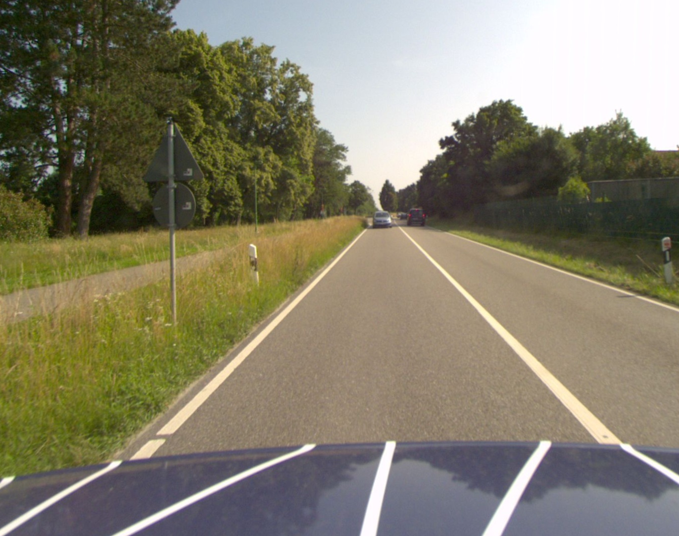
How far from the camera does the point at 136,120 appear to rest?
72.2 feet

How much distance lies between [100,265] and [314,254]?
258 inches

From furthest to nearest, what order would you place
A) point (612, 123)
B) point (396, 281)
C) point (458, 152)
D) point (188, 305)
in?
point (458, 152), point (612, 123), point (396, 281), point (188, 305)

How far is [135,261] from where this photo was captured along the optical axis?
16408 mm

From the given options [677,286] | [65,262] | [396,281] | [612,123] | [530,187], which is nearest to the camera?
[677,286]

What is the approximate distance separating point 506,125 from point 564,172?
1537 cm

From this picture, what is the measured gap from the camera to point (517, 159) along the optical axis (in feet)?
124

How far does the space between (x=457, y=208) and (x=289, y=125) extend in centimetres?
2590

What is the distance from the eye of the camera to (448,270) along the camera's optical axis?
1250 cm

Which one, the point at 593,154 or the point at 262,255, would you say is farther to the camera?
the point at 593,154

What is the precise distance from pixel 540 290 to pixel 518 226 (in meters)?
16.9

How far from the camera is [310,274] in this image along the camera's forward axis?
12.1 meters

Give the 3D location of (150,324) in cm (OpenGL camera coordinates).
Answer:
(-208, -61, -556)

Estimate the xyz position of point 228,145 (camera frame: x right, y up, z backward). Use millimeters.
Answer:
(-9535, 10835, -40673)

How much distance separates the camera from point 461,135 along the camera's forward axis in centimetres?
5128

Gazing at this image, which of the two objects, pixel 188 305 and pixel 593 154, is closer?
pixel 188 305

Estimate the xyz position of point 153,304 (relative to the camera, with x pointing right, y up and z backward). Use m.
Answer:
(-2.48, -0.47, -6.72)

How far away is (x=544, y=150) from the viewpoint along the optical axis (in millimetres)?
34601

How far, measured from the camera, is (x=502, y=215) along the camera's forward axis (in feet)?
93.1

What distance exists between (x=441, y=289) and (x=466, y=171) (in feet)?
150

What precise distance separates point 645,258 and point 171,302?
11.8 m

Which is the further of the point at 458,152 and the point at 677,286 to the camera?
the point at 458,152

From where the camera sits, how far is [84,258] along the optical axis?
14.8m
